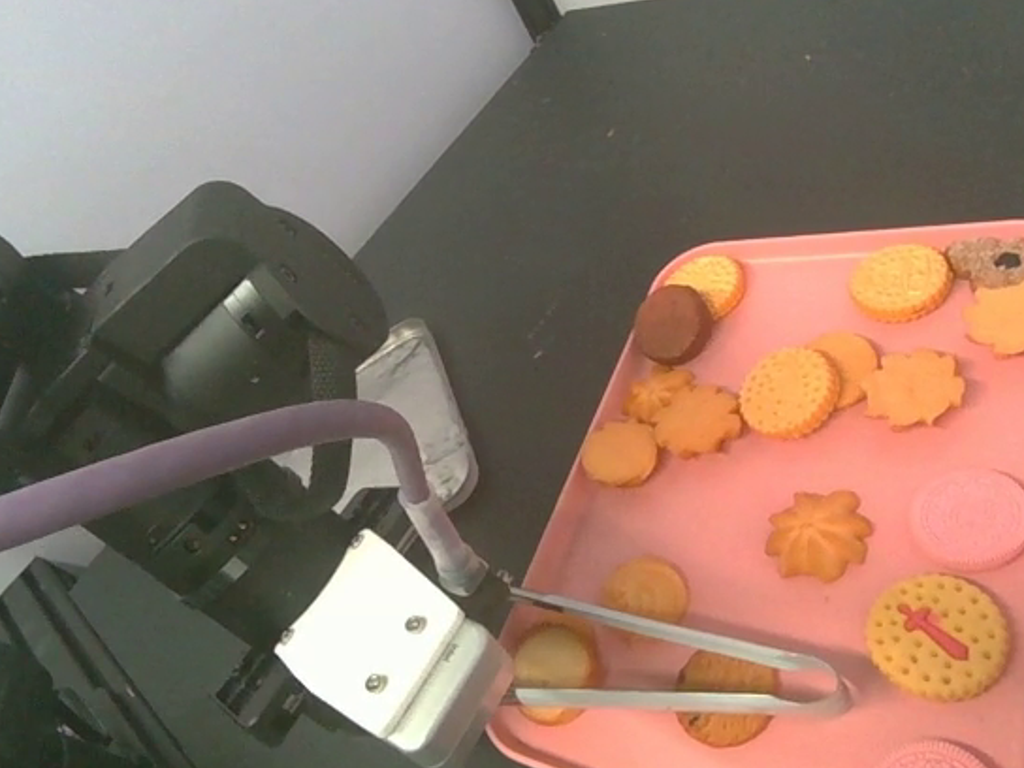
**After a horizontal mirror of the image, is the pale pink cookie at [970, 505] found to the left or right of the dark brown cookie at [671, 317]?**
left

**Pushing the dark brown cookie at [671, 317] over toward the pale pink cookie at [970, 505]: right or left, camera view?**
right

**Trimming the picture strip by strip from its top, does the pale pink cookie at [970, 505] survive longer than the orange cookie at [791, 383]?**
yes

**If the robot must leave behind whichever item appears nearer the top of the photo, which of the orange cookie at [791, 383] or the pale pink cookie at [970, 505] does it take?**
the pale pink cookie

